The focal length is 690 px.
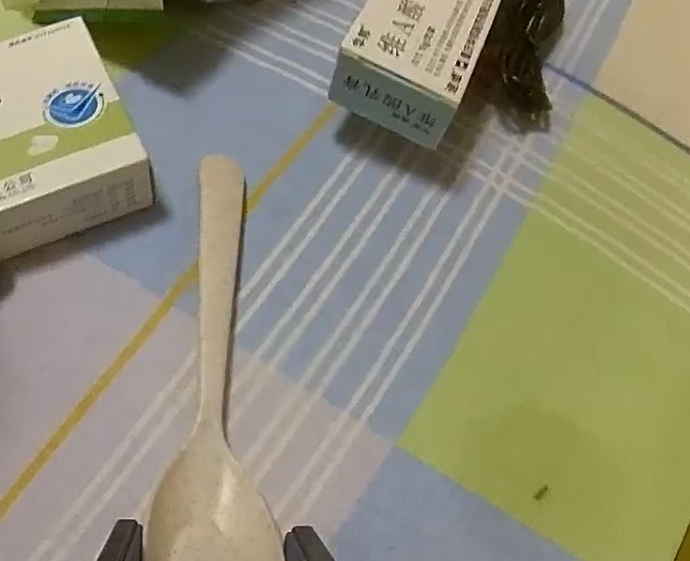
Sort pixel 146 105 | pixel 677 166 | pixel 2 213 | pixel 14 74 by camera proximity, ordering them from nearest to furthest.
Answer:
pixel 2 213, pixel 14 74, pixel 146 105, pixel 677 166

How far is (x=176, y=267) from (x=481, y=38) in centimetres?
12.0

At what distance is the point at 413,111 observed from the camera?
210 mm

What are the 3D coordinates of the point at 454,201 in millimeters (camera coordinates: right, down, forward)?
(37, -26, 230)

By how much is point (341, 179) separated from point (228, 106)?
0.157 ft

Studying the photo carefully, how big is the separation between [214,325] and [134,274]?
30 mm

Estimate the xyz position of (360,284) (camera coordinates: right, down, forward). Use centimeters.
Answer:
(0.5, 0.1, 20.9)

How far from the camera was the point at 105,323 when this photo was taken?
191 mm

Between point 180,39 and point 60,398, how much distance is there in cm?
14.4

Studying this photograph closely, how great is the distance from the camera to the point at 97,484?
0.169 metres

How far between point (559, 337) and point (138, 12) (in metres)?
0.176

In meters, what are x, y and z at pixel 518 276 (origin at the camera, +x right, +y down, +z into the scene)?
(0.055, -0.002, 0.220)

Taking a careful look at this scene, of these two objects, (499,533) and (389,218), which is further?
(389,218)

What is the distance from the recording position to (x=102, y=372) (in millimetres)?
184

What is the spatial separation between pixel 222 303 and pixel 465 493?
0.280ft

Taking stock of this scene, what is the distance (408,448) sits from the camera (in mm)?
187

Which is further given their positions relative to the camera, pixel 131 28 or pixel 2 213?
pixel 131 28

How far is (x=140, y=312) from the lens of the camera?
19.4 centimetres

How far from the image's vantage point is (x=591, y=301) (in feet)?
0.721

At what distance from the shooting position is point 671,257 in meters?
0.235

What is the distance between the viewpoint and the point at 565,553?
0.178 meters

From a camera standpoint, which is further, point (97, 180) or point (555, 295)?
point (555, 295)

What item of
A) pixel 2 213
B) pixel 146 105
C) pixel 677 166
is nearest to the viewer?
pixel 2 213
